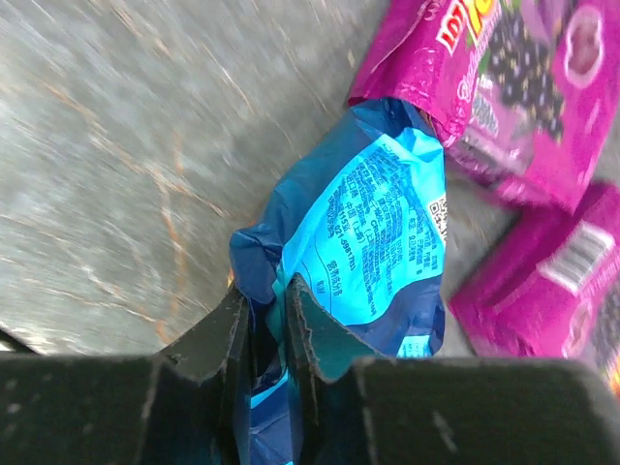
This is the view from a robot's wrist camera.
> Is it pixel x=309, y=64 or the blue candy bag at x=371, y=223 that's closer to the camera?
the blue candy bag at x=371, y=223
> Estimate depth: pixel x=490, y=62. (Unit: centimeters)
23.0 cm
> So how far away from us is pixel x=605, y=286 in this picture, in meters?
0.284 m
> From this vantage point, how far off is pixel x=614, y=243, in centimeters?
28.1 cm
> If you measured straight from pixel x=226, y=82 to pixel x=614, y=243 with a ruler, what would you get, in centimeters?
25.9 cm
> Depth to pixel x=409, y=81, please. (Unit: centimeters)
20.3 cm
